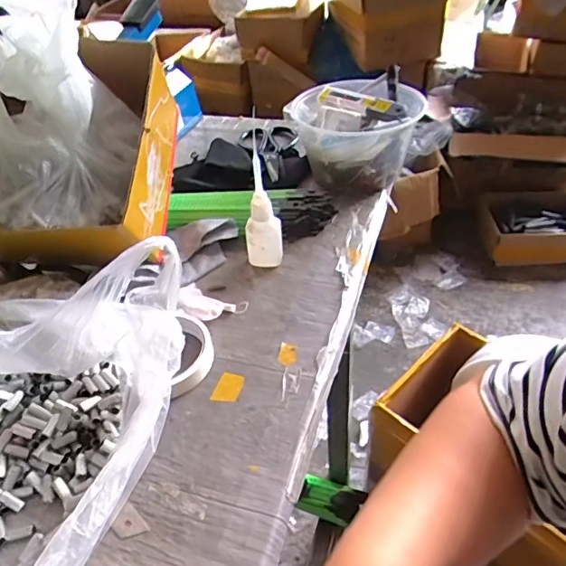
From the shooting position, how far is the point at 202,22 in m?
2.037

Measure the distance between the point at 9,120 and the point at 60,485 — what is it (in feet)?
1.045

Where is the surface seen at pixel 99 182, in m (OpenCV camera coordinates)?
(-0.172, -0.094, 0.479)

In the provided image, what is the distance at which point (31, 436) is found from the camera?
1.254 feet

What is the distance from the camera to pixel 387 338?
137.5cm

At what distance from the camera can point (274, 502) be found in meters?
0.356

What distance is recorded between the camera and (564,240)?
1394 millimetres

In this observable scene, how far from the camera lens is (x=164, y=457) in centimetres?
38.7

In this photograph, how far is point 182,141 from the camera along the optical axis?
0.771 meters

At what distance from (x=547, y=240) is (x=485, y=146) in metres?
0.310

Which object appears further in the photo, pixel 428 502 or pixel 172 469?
pixel 172 469

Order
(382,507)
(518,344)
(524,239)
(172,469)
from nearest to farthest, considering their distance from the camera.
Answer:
(382,507), (172,469), (518,344), (524,239)

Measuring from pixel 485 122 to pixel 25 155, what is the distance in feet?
4.162

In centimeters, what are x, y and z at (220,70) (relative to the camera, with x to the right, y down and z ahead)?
(-21.9, -74.2, 178.7)

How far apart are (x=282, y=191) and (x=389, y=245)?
37.25 inches

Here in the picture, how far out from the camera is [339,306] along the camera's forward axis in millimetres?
490

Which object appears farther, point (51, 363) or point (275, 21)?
point (275, 21)

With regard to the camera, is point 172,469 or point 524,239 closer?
point 172,469

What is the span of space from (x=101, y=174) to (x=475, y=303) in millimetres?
1147

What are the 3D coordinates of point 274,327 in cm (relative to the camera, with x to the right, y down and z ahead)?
(-0.8, 4.2, 47.9)

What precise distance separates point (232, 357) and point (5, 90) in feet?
1.046

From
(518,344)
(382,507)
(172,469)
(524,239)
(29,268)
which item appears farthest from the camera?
(524,239)

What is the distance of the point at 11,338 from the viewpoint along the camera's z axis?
0.375 m
